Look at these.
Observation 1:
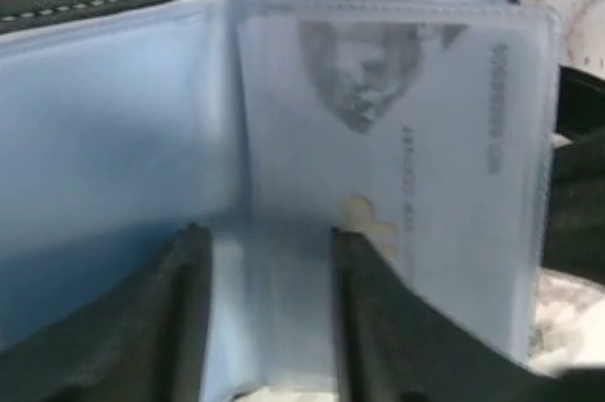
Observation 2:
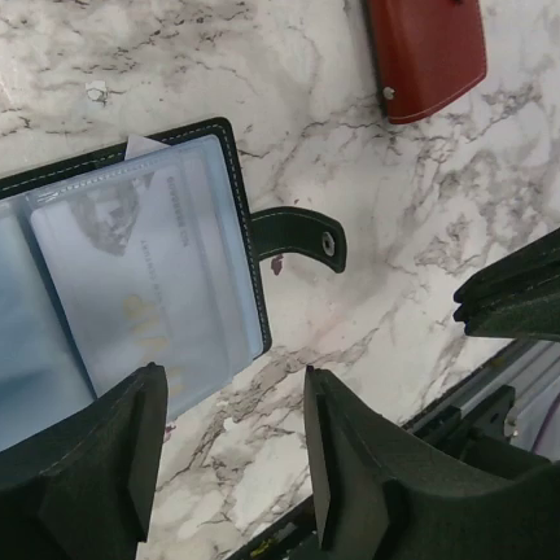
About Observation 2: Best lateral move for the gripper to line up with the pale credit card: left.
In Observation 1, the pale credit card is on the right.
